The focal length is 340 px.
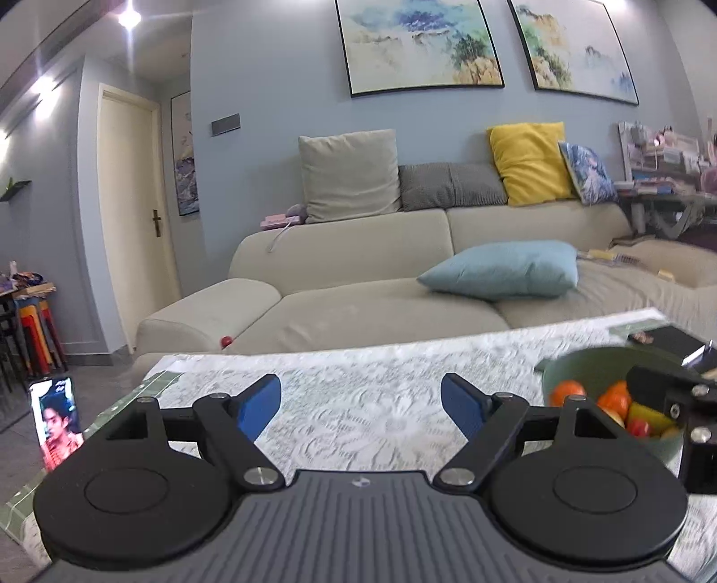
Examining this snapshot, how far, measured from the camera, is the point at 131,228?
2.249 metres

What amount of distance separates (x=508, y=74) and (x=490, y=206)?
2.592 ft

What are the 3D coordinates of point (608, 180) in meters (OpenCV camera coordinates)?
(1.242, -0.595, 1.258)

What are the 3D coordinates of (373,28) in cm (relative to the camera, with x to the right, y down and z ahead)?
(6.7, -139.3, 130.8)

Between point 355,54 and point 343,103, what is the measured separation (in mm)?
296

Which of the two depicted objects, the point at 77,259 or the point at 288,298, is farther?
the point at 77,259

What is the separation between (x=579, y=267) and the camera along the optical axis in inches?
39.02

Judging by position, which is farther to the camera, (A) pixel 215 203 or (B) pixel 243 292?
(A) pixel 215 203

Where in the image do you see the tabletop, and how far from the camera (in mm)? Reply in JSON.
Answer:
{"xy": [381, 372], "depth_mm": 564}

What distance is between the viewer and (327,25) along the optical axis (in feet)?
4.375

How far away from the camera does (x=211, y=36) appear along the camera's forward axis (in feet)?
4.506

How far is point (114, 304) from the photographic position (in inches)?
76.69

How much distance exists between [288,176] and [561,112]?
59.04 inches

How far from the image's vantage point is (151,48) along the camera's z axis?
1792 millimetres

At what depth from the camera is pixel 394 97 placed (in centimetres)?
142.3

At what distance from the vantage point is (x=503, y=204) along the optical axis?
1369mm

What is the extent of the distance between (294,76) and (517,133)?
1.152 m

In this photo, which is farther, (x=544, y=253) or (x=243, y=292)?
(x=243, y=292)
